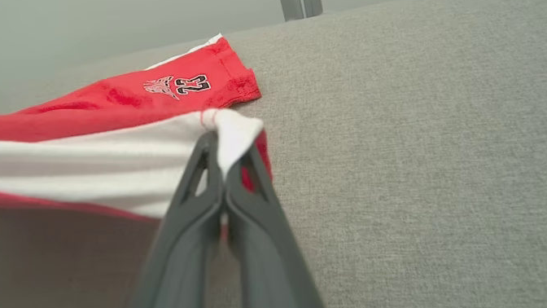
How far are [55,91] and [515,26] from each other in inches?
19.07

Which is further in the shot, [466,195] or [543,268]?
[466,195]

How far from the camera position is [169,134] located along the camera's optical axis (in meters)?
0.111

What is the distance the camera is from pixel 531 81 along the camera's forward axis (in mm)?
295

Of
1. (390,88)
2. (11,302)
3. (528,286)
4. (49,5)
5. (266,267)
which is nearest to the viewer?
(266,267)

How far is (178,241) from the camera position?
2.74 inches

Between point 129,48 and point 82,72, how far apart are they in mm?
375

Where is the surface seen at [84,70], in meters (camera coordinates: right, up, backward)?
(-0.256, 0.112, -0.508)

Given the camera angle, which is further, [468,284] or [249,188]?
[468,284]

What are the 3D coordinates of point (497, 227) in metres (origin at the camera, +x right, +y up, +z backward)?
(0.112, -0.036, -0.225)

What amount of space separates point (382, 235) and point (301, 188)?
0.056m

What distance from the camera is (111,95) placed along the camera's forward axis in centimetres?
36.9

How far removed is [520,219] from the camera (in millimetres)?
225

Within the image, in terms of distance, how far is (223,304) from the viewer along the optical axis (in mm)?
222

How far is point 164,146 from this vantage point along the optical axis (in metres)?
0.112

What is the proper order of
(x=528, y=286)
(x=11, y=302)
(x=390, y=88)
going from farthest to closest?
1. (x=390, y=88)
2. (x=11, y=302)
3. (x=528, y=286)

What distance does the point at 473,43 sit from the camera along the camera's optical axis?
0.344 m

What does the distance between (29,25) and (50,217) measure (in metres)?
0.740

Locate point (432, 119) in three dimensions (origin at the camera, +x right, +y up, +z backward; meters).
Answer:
(0.105, 0.024, -0.286)

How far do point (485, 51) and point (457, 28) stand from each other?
4.8cm

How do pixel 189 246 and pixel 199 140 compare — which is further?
pixel 199 140

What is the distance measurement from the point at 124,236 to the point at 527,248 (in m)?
0.225

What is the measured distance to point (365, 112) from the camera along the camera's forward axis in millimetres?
303
